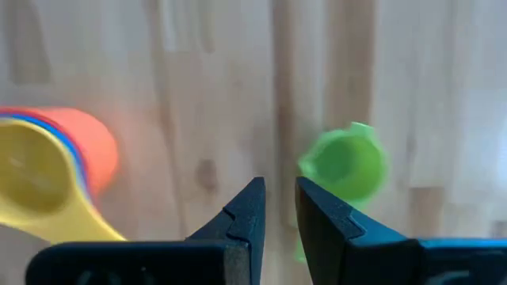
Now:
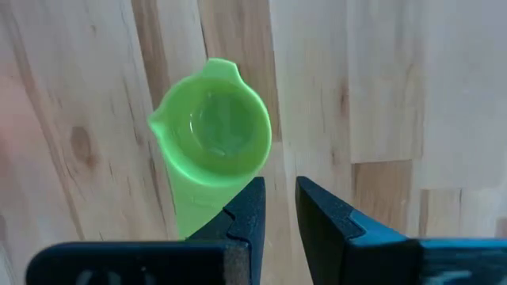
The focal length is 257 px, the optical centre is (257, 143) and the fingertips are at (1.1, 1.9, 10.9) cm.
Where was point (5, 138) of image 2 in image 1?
[131, 170]
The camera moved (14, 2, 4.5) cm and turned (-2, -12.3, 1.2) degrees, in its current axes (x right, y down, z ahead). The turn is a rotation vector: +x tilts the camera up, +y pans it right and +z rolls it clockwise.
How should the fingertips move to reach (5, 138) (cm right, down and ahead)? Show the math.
In image 1: (131, 170)
Lens distortion: small
Without the rotation = (131, 170) rotated by (2, 12.3, -1.2) degrees = (194, 161)
Disparity in x = 194 - 5 = 189 px
Pixels from centre = 194 - 257 = -63 px
Depth = (focal length × move right - pixels from centre × move ahead) / disparity = (257 × 14 - (-63) × 4.5) / 189 = (3598 - (-283.5)) / 189 = 3881.5 / 189 = 20.5 cm
Right of the camera ≈ -20.4 cm
Down from the camera ≈ -0.3 cm
From the fingertips = (right, down, depth) - fingertips = (-20.4, -0.3, 20.5) - (1.1, 1.9, 10.9) = (-21.5, -2.2, 9.6) cm
If I closed now, would that point be between the fingertips? no
